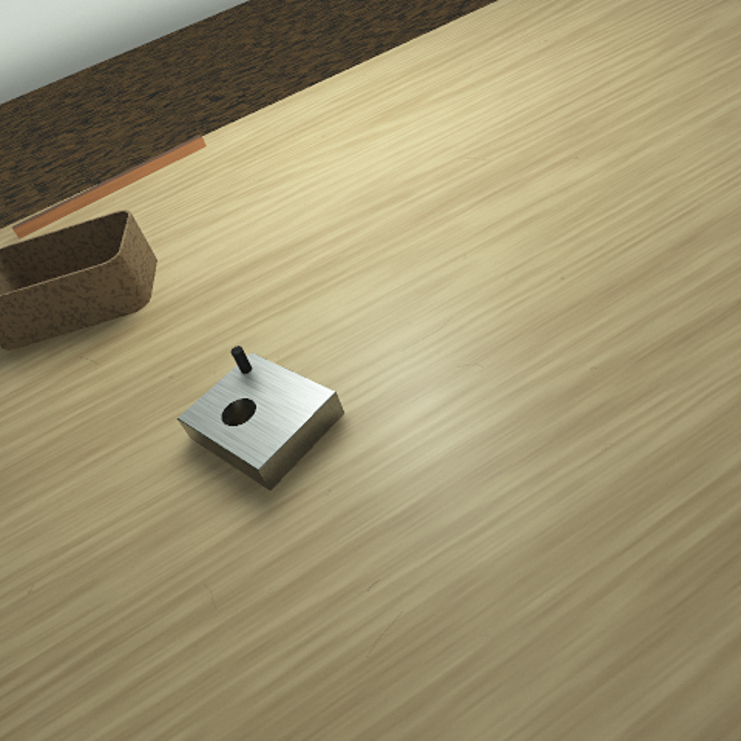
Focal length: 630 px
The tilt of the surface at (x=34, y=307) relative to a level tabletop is 90 deg.
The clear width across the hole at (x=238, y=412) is 2.2 cm.
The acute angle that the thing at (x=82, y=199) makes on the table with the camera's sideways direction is 34 deg.
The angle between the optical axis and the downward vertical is 47 deg.
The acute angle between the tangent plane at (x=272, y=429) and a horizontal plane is 0 deg.
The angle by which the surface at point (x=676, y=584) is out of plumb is 90 deg.
